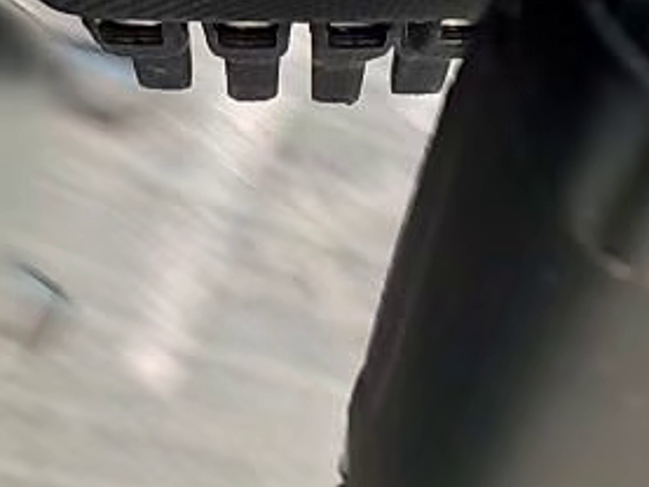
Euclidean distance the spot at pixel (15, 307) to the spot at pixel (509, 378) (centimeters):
68.3
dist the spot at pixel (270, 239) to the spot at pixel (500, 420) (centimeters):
64.3
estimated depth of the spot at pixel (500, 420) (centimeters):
5.5
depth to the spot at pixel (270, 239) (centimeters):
69.4
